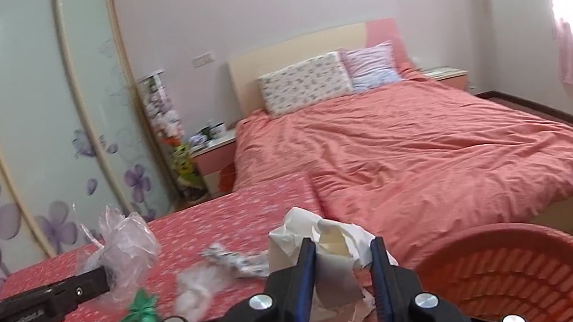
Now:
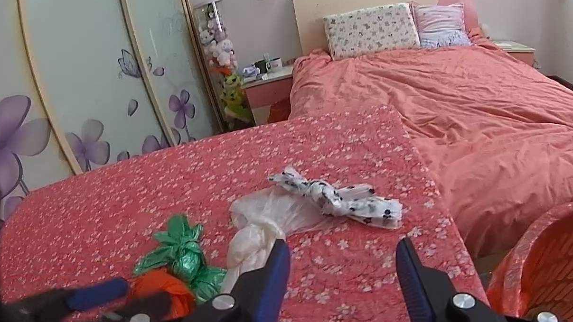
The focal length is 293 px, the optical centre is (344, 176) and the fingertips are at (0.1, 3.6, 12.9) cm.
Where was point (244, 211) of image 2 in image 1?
[185, 281]
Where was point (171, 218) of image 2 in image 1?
[134, 291]
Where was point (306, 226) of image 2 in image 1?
[226, 288]
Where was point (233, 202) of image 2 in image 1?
[178, 274]
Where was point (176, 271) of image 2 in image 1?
out of view
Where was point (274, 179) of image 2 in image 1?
[204, 254]
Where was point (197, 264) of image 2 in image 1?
out of view
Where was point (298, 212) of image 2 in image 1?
[221, 278]
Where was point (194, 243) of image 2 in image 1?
[151, 308]
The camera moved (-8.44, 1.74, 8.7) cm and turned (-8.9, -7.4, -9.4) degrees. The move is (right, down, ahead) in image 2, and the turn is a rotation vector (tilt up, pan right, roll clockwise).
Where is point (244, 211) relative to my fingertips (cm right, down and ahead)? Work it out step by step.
Same point in image 1: (185, 281)
Lens distortion: too large to triangulate
Depth ≈ 30.2 cm
Right of the camera ≈ -10.7 cm
Down from the camera ≈ 3.8 cm
From the fingertips = (right, down, depth) - fingertips = (-10.7, 3.8, 30.2) - (0.1, 3.6, 12.9) = (-10.8, 0.2, 17.3) cm
Between the fingers? no
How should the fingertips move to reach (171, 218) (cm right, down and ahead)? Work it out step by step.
Same point in image 1: (134, 291)
Lens distortion: too large to triangulate
Depth ≈ 30.2 cm
Right of the camera ≈ -20.5 cm
Down from the camera ≈ 5.0 cm
From the fingertips = (right, down, depth) - fingertips = (-20.5, 5.0, 30.2) - (0.1, 3.6, 12.9) = (-20.6, 1.4, 17.3) cm
Between the fingers? no
